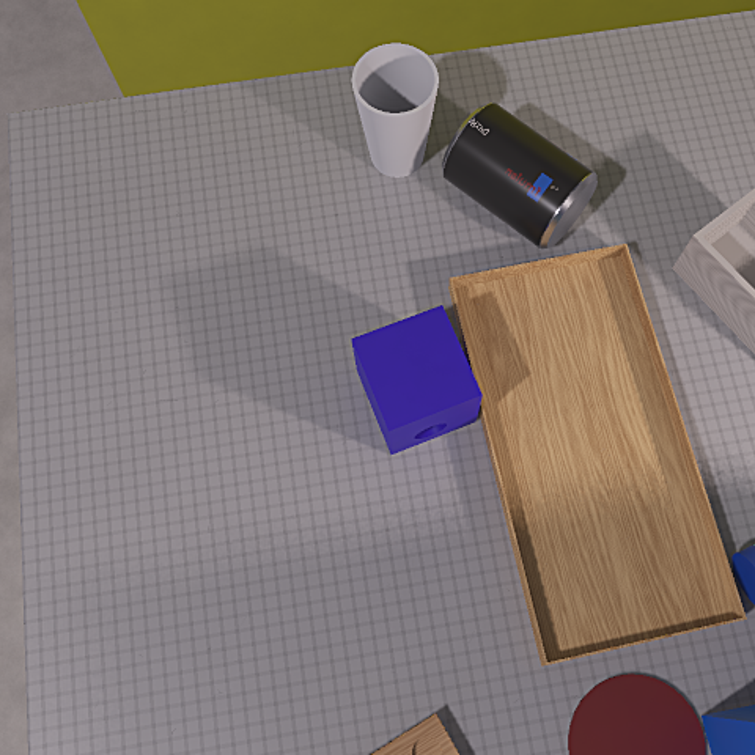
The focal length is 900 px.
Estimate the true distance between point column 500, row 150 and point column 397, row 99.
~11.0 cm
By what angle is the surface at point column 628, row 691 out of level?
~0°
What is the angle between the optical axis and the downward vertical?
~19°
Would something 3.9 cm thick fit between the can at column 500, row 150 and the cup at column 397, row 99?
no
